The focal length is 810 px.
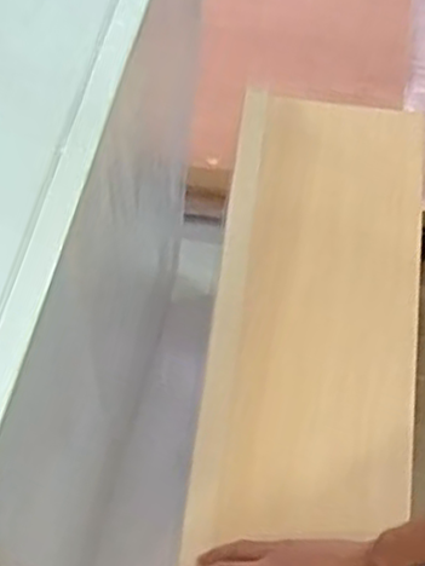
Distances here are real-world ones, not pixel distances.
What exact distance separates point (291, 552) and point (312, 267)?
0.300 meters

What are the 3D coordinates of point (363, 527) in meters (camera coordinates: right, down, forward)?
(0.124, 0.200, 0.653)

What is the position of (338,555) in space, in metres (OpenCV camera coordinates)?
(0.095, 0.203, 0.593)

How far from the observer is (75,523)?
0.999 m

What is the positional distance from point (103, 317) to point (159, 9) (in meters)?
0.378

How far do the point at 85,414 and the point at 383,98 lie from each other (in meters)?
0.638

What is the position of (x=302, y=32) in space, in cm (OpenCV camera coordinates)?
(12.8, -36.6, 130.6)

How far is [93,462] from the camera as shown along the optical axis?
101.8 centimetres

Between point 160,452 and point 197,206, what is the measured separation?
0.392m

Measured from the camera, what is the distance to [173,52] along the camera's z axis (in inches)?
34.44

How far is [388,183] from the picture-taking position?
2.796ft

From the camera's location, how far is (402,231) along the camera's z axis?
82.8 cm

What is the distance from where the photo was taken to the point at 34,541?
982 millimetres

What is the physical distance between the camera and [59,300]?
3.306ft

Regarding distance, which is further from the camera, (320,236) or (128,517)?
(128,517)

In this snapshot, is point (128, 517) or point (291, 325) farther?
point (128, 517)

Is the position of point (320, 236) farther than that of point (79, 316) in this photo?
No

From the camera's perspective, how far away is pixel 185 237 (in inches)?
50.30

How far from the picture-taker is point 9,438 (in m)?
1.000

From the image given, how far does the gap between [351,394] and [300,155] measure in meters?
0.258

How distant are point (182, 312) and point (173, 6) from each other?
0.474 meters
